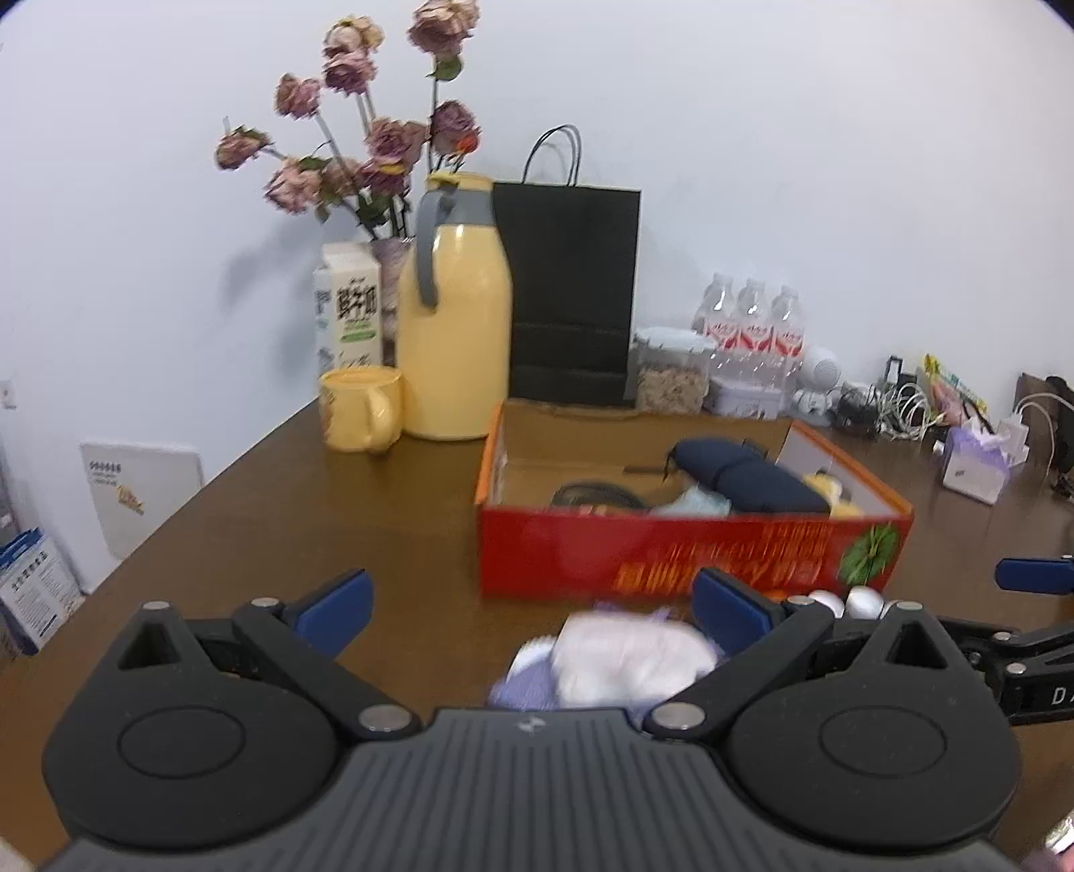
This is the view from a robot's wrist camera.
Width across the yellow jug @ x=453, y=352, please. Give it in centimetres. 13.1 centimetres
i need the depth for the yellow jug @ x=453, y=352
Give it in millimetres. 550 millimetres
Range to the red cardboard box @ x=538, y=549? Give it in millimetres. 297 millimetres
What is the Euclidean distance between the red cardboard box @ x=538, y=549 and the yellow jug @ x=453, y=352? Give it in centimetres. 31.7 centimetres
